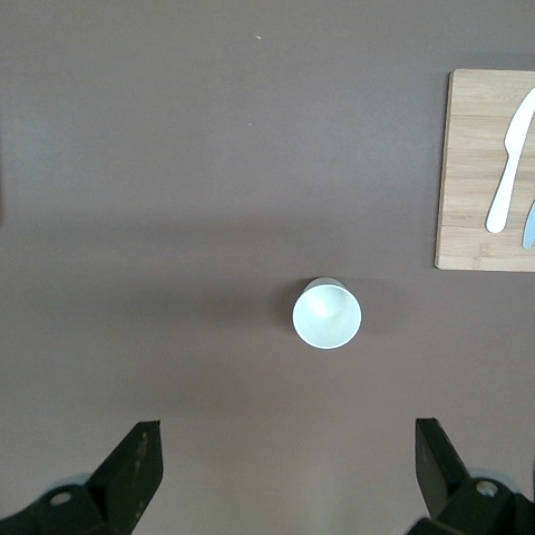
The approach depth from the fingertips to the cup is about 39.4 centimetres.
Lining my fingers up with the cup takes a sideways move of 2.9 centimetres right.
